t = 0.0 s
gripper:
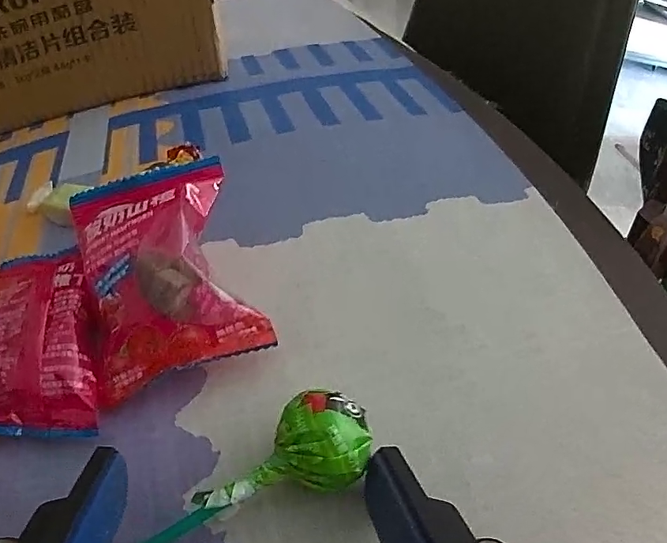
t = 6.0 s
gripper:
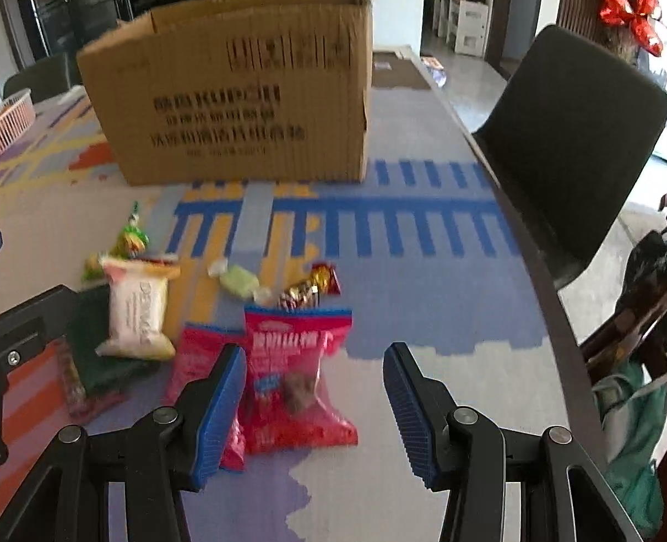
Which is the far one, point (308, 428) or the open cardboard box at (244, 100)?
open cardboard box at (244, 100)
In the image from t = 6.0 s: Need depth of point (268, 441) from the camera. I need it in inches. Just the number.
6.0
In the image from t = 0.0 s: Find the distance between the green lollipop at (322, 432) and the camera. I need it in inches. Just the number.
4.3
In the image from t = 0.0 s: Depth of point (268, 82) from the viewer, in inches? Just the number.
11.1
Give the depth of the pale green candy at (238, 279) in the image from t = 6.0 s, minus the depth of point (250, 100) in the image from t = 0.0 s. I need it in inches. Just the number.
-2.1
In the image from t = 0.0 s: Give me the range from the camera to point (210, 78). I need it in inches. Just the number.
11.1
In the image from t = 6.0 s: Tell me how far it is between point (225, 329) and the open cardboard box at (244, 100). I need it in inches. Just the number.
6.3
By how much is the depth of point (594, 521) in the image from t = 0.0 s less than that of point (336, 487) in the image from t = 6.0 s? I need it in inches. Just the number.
1.4
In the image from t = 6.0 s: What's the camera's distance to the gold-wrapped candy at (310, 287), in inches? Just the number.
7.9
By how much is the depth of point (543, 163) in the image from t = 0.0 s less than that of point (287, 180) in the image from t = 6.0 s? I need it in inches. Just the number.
2.4
